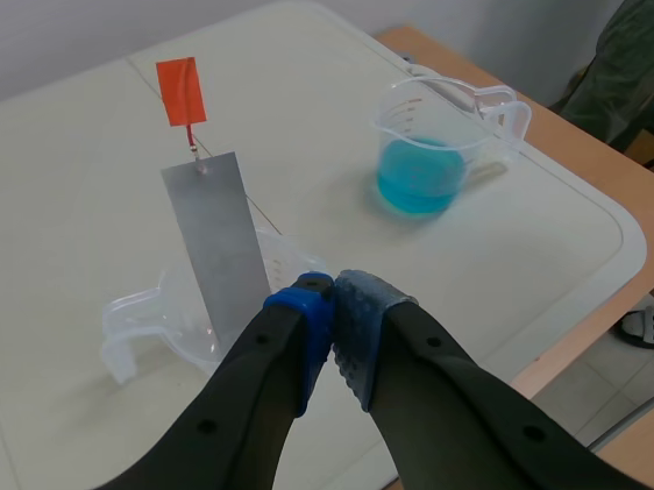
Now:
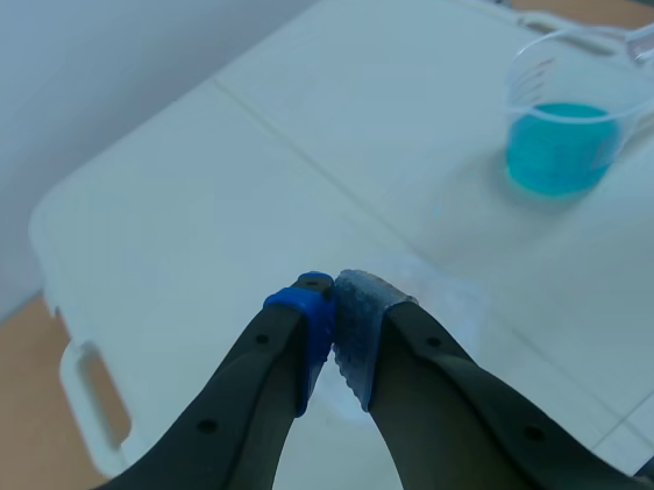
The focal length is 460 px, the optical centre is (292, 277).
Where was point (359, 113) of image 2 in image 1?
[259, 118]
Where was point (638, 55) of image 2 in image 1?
[481, 108]
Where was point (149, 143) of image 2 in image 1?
[48, 107]
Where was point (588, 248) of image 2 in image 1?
[429, 260]
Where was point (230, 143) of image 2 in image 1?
[133, 122]
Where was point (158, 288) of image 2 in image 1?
[30, 244]
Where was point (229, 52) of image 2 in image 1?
[152, 45]
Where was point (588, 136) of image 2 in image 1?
[437, 164]
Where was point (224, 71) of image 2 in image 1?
[139, 56]
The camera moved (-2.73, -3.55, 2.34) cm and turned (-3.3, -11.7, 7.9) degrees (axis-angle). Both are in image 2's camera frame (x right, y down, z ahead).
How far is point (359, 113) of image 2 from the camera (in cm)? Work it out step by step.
In image 1: (259, 118)
Lens distortion: small
Corrected for the turn = (259, 118) rotated by (3.3, 11.7, -7.9) degrees = (329, 87)
Shift in x = 329 - 359 = -30 px
Pixels from centre = 329 - 292 = 37 px
Depth = (focal length * move right - pixels from centre * move ahead) / shift = (460 * (-2.73) - 37 * 2.34) / (-30) = (-1255.8 - 86.58) / (-30) = -1342.38 / (-30) = 44.7 cm
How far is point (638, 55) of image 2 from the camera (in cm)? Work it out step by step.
In image 1: (481, 108)
Lens distortion: small
Corrected for the turn = (481, 108) rotated by (3.3, 11.7, -7.9) degrees = (577, 21)
Shift in x = 577 - 638 = -61 px
Pixels from centre = 577 - 292 = 285 px
Depth = (focal length * move right - pixels from centre * move ahead) / shift = (460 * (-2.73) - 285 * 2.34) / (-61) = (-1255.8 - 666.9) / (-61) = -1922.7 / (-61) = 31.5 cm
